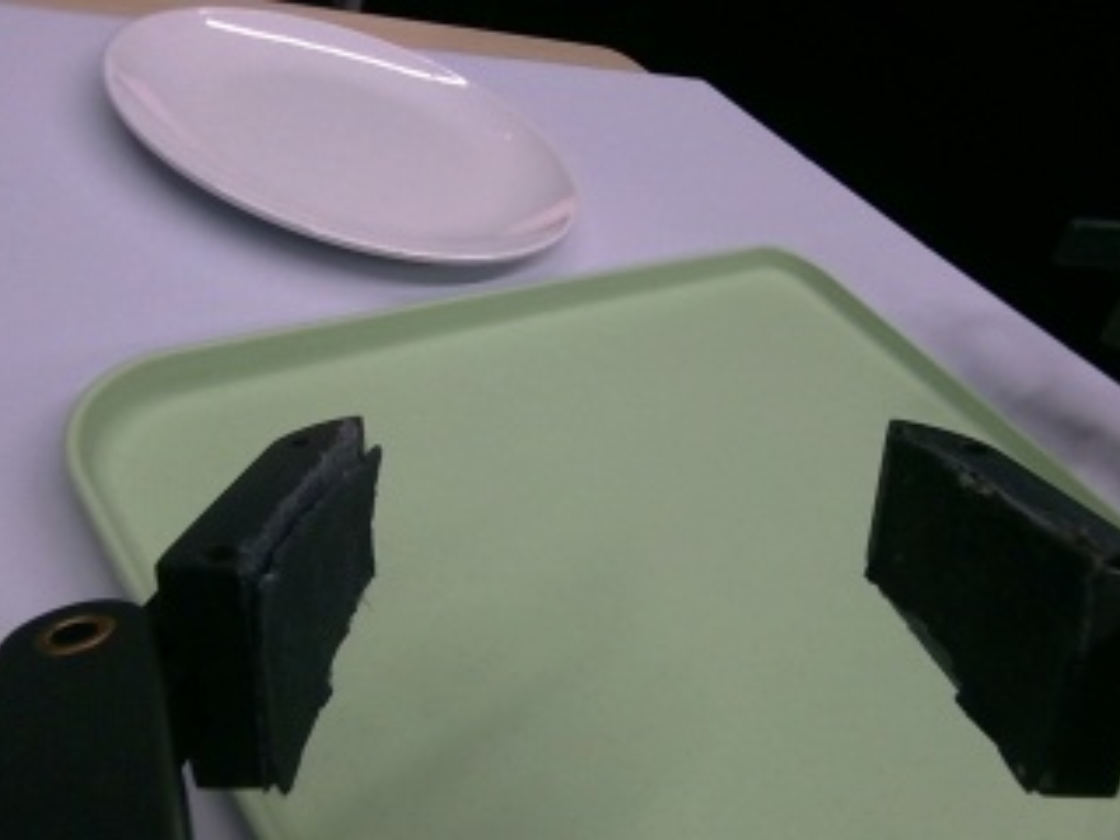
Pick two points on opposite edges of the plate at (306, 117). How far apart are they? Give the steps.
Physical size: about 19.8 cm
Edge pixels: (107, 59), (572, 214)
Size in pixels = sqrt((572 - 107)^2 + (214 - 59)^2) = 490 px
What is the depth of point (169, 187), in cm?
27.9
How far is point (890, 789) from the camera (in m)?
0.21
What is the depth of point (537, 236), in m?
0.33
